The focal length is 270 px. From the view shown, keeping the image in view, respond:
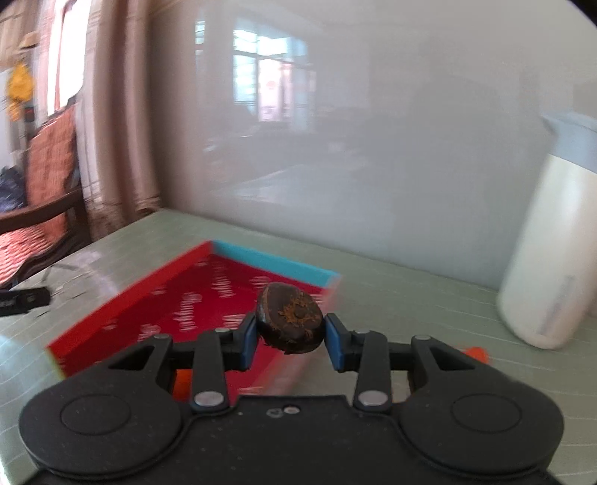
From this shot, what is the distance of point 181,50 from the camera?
0.465m

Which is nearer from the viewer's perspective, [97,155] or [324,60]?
[324,60]

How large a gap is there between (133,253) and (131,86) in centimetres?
40.3

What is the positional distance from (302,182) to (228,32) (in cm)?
34.1

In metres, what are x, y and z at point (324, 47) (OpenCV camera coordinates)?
(0.049, -0.317, 0.340)

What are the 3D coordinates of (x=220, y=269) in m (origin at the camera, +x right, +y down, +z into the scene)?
(-0.093, 0.021, 0.353)

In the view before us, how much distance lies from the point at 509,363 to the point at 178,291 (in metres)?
0.383

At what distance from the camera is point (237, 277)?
343mm

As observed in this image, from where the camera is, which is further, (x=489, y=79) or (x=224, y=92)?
(x=224, y=92)

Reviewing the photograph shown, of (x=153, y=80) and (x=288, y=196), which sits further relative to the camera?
(x=153, y=80)

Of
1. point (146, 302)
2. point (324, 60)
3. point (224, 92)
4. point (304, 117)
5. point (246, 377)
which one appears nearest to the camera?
point (246, 377)

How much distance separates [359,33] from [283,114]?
0.619 feet

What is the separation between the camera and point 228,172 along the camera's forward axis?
0.534 metres

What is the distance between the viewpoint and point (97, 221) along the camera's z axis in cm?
59.4

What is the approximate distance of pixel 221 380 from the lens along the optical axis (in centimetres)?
6.4

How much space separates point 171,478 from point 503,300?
0.364 meters

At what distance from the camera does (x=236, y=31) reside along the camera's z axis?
0.392 m

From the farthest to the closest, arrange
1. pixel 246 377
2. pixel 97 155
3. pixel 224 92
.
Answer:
pixel 97 155, pixel 224 92, pixel 246 377

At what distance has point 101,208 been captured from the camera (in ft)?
1.874

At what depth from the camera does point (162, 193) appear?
67.2cm

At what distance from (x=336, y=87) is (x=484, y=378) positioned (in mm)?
418

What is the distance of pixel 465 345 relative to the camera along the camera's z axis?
0.246 meters

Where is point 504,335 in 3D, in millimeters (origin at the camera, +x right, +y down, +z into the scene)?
(249, 97, 247)
